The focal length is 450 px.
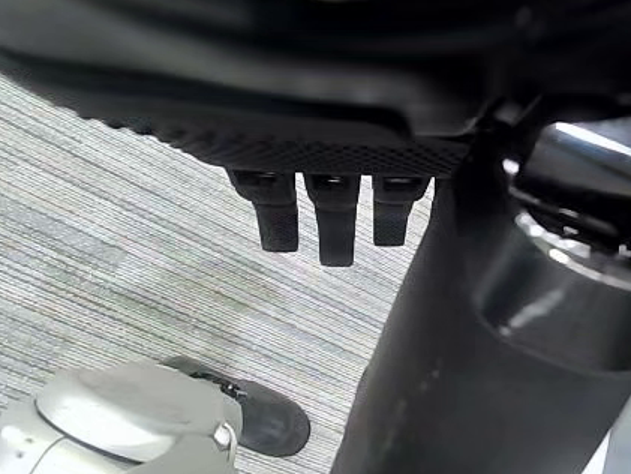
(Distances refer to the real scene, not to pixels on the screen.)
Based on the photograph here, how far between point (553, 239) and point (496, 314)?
13 mm

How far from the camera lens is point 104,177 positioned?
0.539 m

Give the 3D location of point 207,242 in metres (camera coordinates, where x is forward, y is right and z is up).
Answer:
(0.542, -0.119, -0.007)

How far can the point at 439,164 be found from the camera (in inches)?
3.01

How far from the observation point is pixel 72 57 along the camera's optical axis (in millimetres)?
58

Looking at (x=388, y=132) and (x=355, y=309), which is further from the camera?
(x=355, y=309)

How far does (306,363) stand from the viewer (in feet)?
1.725

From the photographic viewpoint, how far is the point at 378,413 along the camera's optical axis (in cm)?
8.7

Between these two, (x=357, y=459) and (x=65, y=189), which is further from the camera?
(x=65, y=189)

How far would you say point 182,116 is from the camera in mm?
67

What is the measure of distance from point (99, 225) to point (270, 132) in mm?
509

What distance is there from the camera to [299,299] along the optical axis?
1.776ft

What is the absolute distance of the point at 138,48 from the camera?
57 millimetres

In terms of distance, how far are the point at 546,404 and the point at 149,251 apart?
515mm

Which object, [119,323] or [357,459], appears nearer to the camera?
[357,459]

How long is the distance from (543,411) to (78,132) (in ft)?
1.888

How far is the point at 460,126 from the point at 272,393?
480mm

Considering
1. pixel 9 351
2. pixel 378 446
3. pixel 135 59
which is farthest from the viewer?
pixel 9 351

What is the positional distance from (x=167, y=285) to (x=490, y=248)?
503 millimetres

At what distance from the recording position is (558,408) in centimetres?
6.1

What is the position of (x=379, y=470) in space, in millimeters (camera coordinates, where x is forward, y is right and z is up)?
(83, 12, -44)

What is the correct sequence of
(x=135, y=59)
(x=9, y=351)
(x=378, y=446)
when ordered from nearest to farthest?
(x=135, y=59), (x=378, y=446), (x=9, y=351)

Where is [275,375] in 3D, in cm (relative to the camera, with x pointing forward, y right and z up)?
(52.0, -4.4, -15.7)
